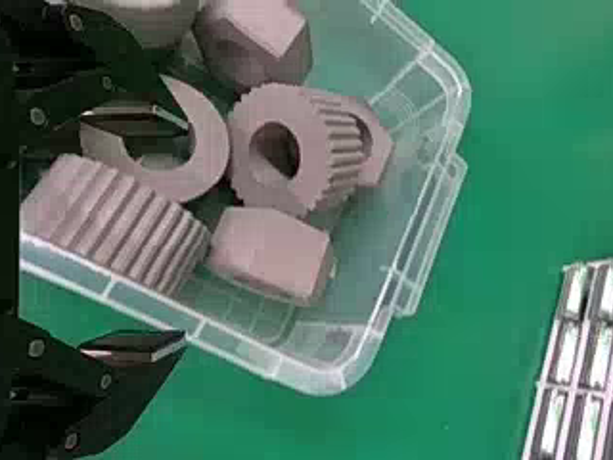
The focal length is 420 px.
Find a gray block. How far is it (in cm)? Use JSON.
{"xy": [251, 33], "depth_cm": 31.1}
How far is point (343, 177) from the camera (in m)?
0.324
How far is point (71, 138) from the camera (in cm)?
27.8
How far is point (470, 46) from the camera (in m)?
0.562
